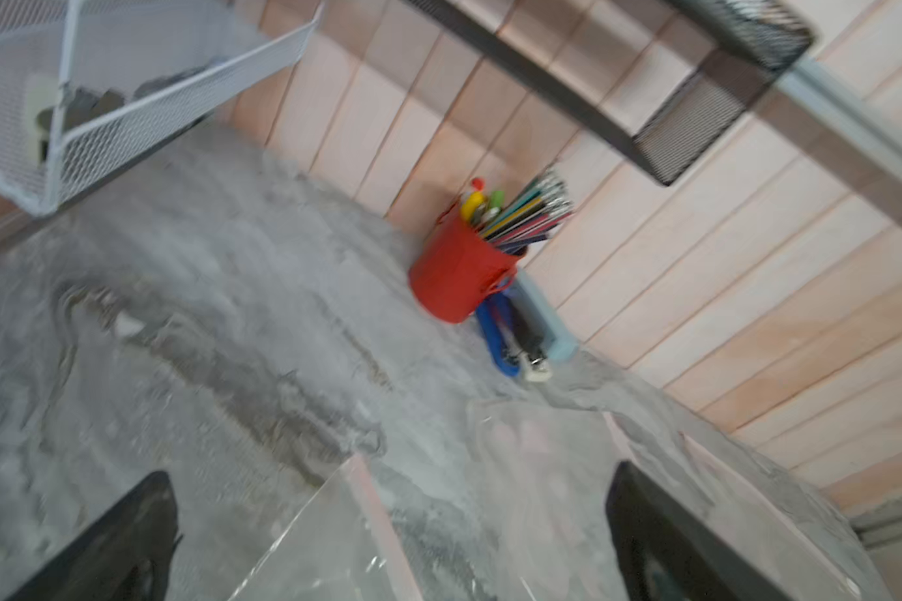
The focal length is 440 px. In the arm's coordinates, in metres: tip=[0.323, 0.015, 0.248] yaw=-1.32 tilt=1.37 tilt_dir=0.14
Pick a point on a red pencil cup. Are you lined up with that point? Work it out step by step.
Red pencil cup: pixel (461, 269)
Where the gripper would land if lowered vertically: below the image
Error right in the image ~ 0.164 m
Error up in the image ~ 0.284 m
Image right, in the arm's axes = (cos(yaw), sin(yaw)) = (cos(-1.32), sin(-1.32)) = (0.248, -0.969)
Image up, in the arm's axes = (-sin(yaw), cos(yaw)) = (0.969, 0.248)
Move = error right * image right + error up * image up = 0.164 * (0.248, -0.969) + 0.284 * (0.969, 0.248) = (0.316, -0.088) m
Goal = tip + move = (0.323, 0.015) + (0.316, -0.088) = (0.639, -0.073) m
Length of the move = sqrt(0.316**2 + (-0.088)**2) = 0.328 m
Lined up (within 0.02 m)? 0.328 >= 0.02, so no
